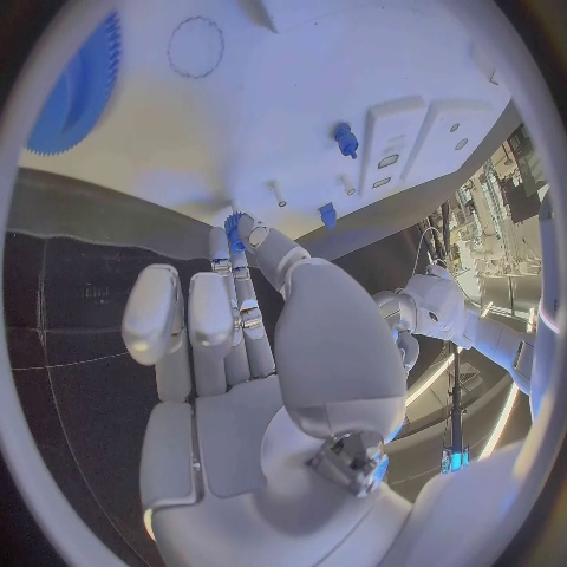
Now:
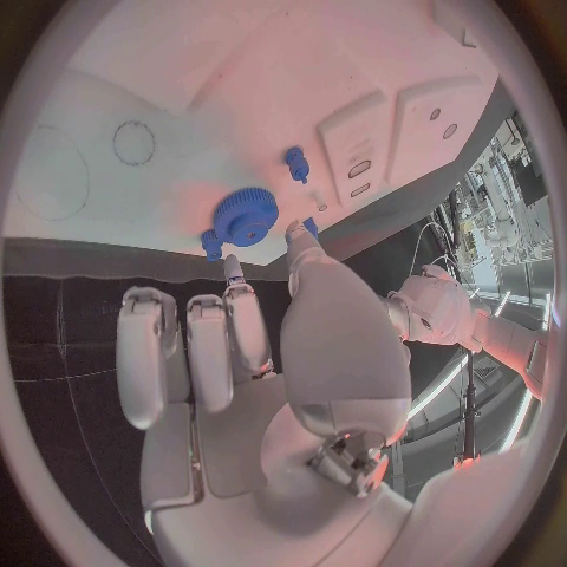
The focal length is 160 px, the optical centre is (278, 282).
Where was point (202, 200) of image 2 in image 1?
[241, 152]
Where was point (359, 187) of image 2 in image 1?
[382, 179]
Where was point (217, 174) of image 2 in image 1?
[269, 125]
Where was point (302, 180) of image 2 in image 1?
[352, 155]
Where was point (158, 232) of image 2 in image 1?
[177, 183]
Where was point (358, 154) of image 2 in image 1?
[392, 146]
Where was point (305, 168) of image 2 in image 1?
[354, 145]
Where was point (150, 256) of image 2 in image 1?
[156, 219]
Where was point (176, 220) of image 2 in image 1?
[203, 171]
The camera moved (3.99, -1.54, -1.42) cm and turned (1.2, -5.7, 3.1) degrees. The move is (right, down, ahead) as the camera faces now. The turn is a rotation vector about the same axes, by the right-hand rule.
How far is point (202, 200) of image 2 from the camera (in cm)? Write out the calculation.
In image 1: (241, 152)
Lens distortion: too large to triangulate
Estimated depth ≈ 11.0 cm
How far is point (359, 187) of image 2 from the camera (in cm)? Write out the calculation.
In image 1: (382, 179)
Lens distortion: too large to triangulate
Estimated depth ≈ 15.3 cm
